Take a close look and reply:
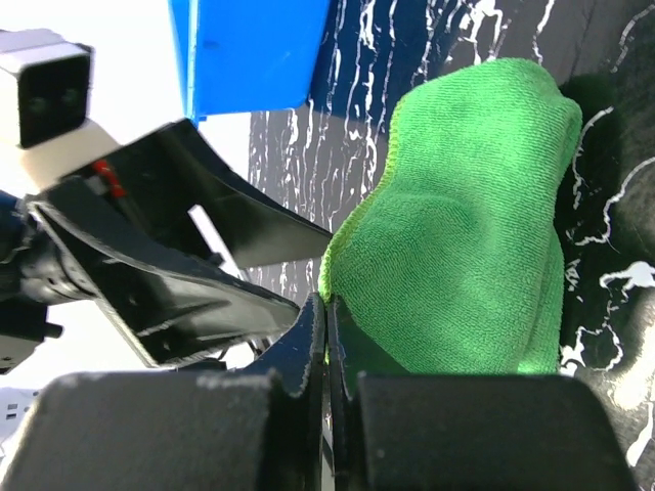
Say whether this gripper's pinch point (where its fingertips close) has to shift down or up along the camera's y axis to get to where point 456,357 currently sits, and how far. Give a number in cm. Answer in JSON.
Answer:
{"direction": "down", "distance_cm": 2.3}

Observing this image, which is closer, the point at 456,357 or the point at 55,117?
the point at 456,357

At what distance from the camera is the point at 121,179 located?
0.203m

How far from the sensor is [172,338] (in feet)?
0.667

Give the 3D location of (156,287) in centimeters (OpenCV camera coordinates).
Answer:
(-8.3, 1.8, 18.9)

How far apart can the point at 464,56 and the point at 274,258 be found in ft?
0.524

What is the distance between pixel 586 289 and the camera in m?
0.164

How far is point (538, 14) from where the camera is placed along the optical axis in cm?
17.8

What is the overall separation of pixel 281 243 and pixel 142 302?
0.084m

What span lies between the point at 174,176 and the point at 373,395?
0.229m

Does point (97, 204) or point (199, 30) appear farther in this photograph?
point (199, 30)

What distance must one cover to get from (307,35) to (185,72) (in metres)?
0.186

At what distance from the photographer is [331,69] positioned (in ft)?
1.253

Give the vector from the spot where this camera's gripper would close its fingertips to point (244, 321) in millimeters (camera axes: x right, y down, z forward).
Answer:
(-39, 14, 38)

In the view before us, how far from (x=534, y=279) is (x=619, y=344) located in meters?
0.041

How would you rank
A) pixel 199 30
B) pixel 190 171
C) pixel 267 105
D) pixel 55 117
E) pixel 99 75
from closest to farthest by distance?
pixel 55 117
pixel 190 171
pixel 199 30
pixel 267 105
pixel 99 75

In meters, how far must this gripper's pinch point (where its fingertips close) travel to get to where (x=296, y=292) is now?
0.363

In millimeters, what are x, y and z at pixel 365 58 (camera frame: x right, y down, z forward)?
(28, -154, 321)

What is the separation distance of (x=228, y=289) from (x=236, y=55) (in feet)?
0.872

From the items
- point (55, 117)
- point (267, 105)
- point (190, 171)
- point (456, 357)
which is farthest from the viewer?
point (267, 105)

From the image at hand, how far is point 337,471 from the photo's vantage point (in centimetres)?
6.8

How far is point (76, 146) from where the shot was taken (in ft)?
0.657

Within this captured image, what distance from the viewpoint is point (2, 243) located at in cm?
21.4

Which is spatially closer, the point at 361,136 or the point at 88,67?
the point at 88,67

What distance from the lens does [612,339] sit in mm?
156

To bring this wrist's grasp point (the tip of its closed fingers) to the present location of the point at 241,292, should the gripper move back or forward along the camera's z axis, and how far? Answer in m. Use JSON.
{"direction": "forward", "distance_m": 0.029}

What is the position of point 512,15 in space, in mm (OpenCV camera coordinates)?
(87, -113, 191)
